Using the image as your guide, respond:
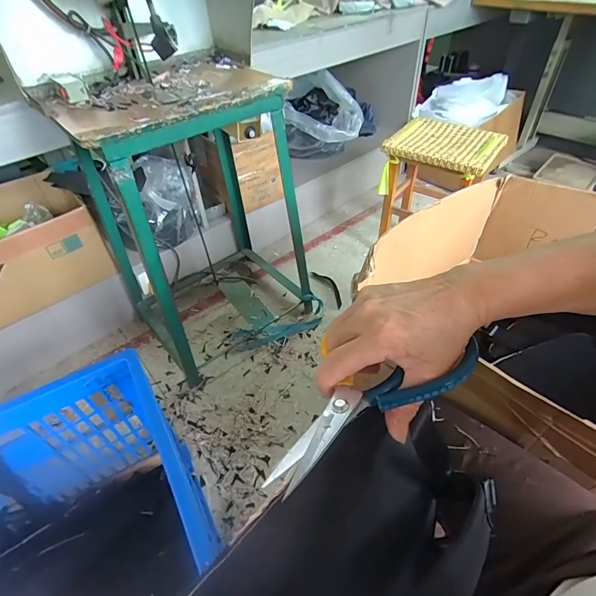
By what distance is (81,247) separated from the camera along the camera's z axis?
113.7 centimetres

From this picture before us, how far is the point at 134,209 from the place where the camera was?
2.576 feet

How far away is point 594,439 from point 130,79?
1147 mm

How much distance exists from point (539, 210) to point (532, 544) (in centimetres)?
71.7

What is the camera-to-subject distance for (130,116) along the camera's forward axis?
731 mm

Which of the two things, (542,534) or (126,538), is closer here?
(542,534)

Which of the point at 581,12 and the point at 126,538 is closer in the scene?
the point at 126,538

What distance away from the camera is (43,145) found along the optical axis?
0.933m

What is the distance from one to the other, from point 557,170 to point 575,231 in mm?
1383

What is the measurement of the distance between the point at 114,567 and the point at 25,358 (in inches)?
31.37

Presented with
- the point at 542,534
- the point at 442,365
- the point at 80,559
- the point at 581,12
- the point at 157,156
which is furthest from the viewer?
the point at 581,12

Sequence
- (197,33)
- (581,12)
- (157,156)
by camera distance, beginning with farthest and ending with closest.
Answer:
1. (581,12)
2. (157,156)
3. (197,33)

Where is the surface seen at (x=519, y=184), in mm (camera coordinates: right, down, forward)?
(491, -253, 822)

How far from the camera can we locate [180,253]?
1399mm

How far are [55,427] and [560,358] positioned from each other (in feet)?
3.186

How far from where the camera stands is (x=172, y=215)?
127.7 centimetres

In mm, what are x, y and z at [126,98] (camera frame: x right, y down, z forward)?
(-383, -444, 825)

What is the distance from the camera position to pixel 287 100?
1.670m

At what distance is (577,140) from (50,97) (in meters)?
2.316

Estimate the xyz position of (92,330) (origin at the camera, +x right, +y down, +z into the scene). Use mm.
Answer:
(-736, 116, 1327)

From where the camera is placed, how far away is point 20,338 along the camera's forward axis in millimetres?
1165

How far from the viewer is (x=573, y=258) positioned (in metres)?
0.277

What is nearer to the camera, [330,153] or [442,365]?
[442,365]
